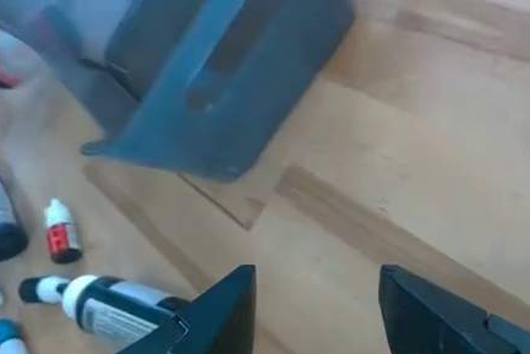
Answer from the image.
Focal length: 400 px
To be in line with the grey translucent tub at <205, 74>, the fingertips should slide 4.3 centimeters to the left.
To line the gripper up with the grey translucent tub at <205, 74> in its own frame, it must move 5.4 centimeters up.
Counting only the direction the gripper points, the grey translucent tub at <205, 74> is ahead of the jaw tips by 6.5 centimeters.
